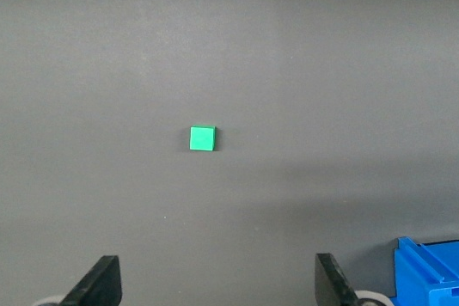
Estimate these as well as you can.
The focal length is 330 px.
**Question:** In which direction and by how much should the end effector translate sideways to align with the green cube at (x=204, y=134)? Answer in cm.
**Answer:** Estimate: 4.6 cm to the left.

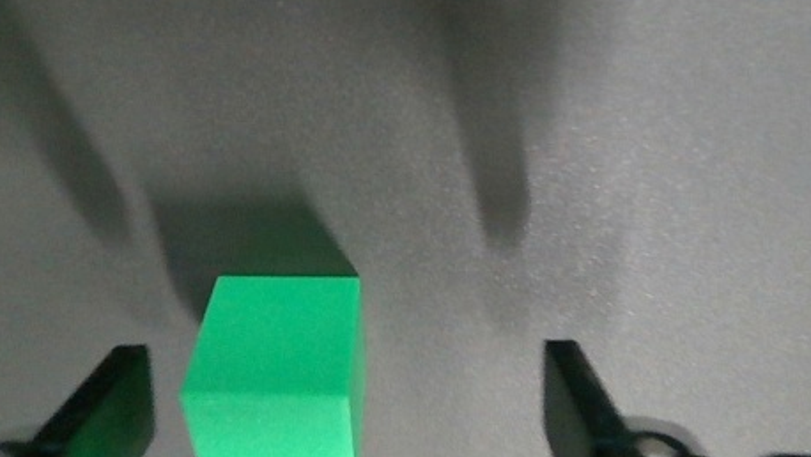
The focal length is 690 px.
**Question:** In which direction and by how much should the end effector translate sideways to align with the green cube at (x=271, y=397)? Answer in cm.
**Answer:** Estimate: 1.4 cm to the left.

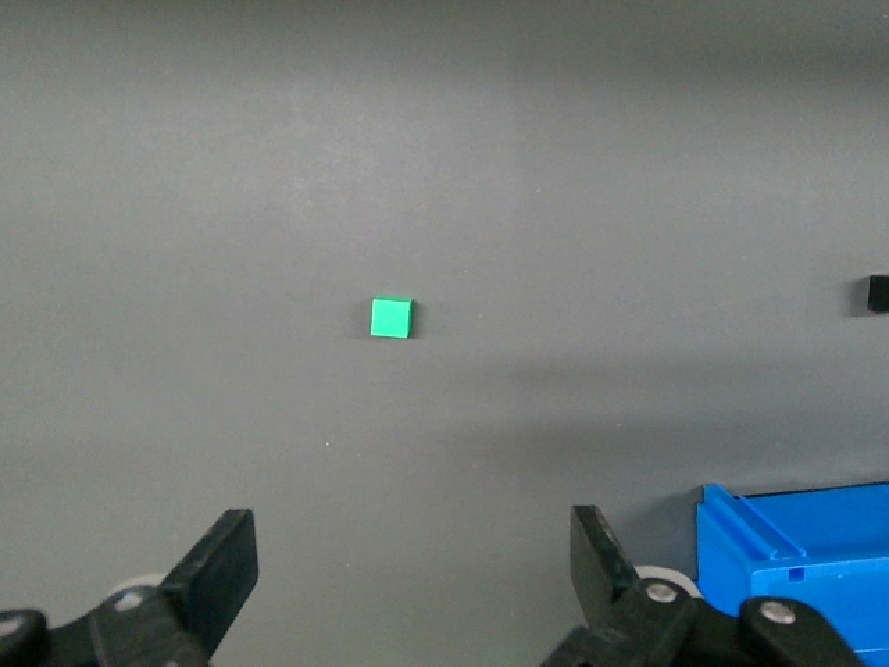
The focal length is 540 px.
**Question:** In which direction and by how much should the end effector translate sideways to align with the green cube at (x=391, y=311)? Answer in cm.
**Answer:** Estimate: 4.6 cm to the left.

